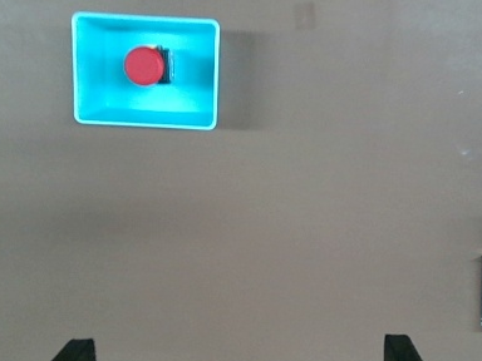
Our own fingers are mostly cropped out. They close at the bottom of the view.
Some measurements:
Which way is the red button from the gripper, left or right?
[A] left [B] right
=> [A] left
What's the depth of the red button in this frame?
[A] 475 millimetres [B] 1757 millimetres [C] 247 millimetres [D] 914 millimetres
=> [A] 475 millimetres
